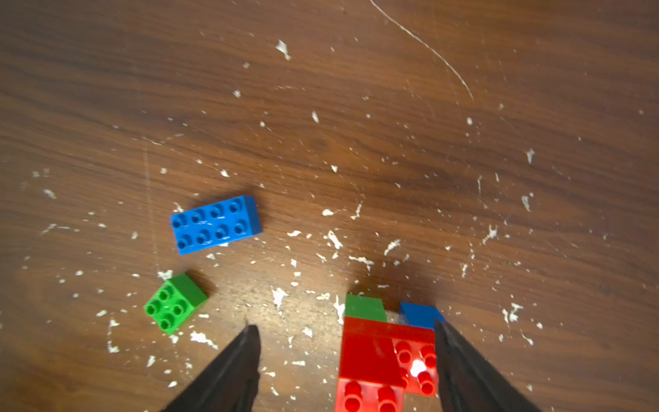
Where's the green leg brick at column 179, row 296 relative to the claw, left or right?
Left.
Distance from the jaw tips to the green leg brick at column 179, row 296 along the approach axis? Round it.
3 in in the pointing direction.
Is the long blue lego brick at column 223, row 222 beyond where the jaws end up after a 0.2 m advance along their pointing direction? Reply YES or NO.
NO
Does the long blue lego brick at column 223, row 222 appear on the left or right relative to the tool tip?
It's left for the long blue lego brick at column 223, row 222.
